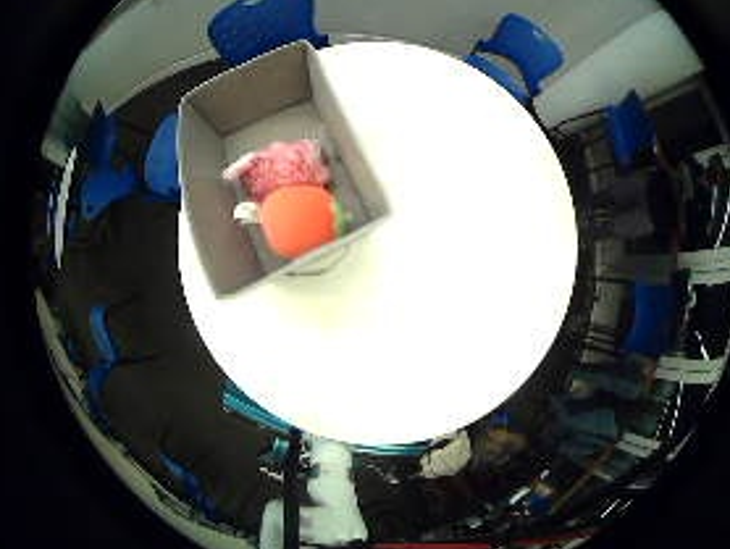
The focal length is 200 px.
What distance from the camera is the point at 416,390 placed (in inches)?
15.73

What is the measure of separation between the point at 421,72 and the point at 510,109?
303mm

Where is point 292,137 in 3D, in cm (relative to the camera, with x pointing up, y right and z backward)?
(26.3, -15.3, -32.2)

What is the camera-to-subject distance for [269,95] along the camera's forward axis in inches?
9.99

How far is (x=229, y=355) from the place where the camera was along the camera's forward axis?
0.363m

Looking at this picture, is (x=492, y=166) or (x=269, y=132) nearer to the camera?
(x=269, y=132)

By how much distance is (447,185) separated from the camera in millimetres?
363

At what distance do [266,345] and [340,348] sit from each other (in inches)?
5.73

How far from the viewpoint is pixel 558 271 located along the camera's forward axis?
1.324 feet

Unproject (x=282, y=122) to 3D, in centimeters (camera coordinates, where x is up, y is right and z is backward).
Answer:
(30.3, -18.3, -31.5)

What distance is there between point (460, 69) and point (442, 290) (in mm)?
640

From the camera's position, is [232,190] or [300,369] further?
[300,369]

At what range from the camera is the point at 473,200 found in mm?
370

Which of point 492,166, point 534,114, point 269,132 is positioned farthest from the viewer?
point 534,114

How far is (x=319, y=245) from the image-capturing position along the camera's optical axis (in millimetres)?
281

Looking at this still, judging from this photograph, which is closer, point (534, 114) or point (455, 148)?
point (455, 148)

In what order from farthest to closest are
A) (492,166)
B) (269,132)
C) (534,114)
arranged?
(534,114) → (492,166) → (269,132)

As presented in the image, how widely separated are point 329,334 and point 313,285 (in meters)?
0.099

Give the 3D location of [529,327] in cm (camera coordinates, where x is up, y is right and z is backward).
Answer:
(-15.9, 42.1, -41.0)

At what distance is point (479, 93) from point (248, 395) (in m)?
0.968

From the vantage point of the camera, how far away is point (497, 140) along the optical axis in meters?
0.359

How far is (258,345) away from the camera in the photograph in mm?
366

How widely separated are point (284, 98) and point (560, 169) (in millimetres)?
808
